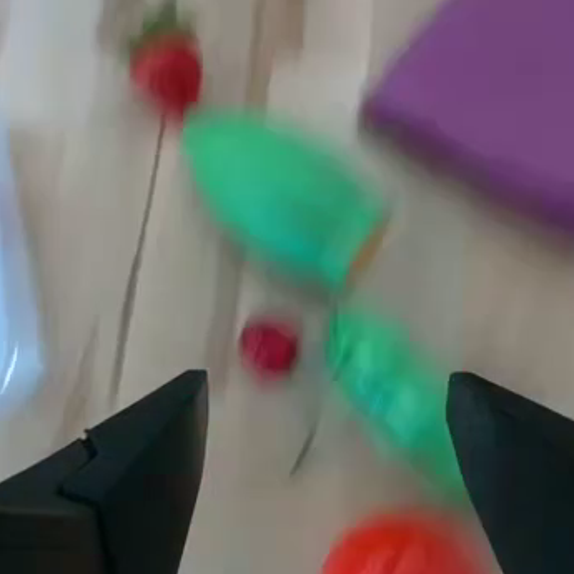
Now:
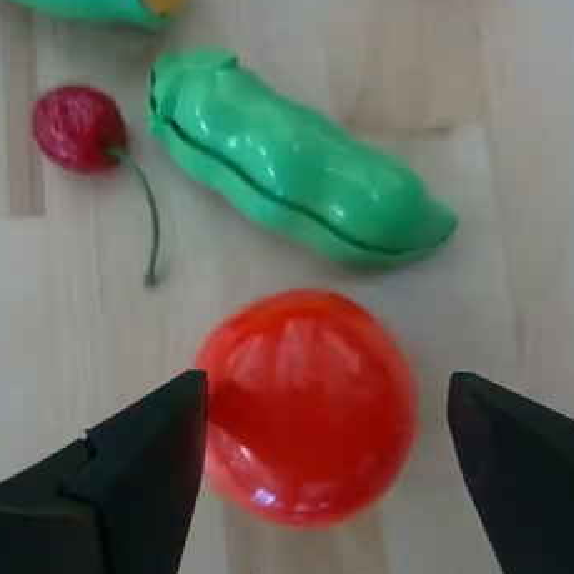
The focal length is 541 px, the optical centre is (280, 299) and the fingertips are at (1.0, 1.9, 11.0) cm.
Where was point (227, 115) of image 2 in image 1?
[377, 388]
